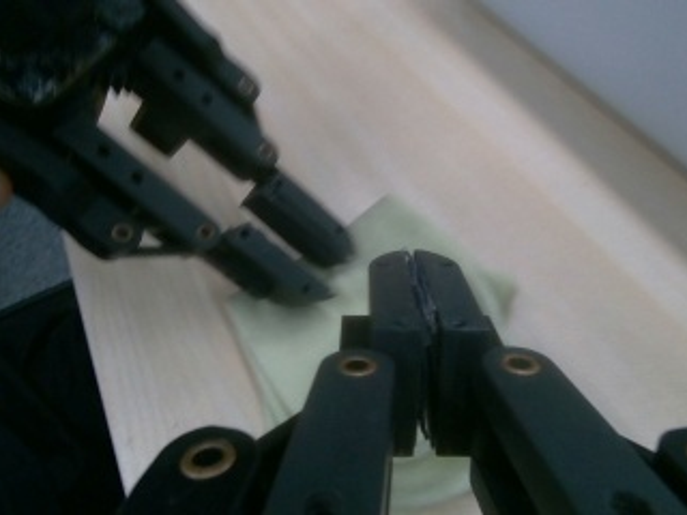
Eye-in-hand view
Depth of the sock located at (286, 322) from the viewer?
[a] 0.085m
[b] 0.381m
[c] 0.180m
[c]
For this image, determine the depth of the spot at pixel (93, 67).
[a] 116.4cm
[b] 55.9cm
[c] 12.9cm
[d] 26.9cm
[c]
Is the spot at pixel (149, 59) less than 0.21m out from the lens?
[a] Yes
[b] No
[a]
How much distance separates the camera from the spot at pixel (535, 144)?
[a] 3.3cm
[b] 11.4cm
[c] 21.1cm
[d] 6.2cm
[c]
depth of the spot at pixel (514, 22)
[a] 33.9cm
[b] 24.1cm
[b]
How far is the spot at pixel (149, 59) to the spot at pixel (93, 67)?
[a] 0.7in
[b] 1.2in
[a]
